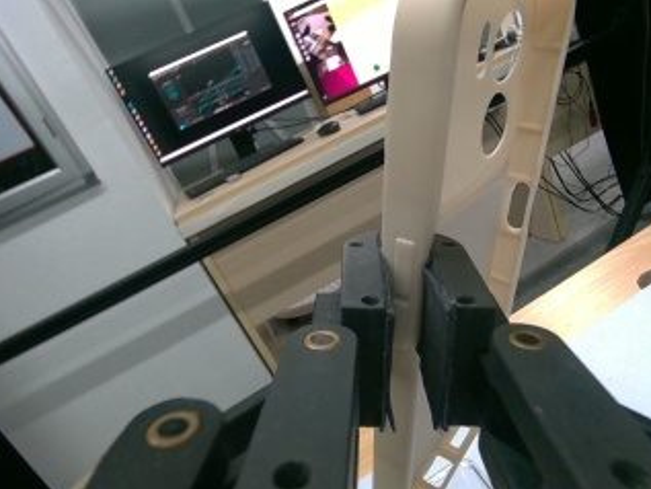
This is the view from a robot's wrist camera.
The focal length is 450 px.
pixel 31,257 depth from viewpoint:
1.20 metres
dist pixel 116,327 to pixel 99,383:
0.18 metres
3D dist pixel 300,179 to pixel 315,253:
0.25 metres
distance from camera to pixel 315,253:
1.44 metres
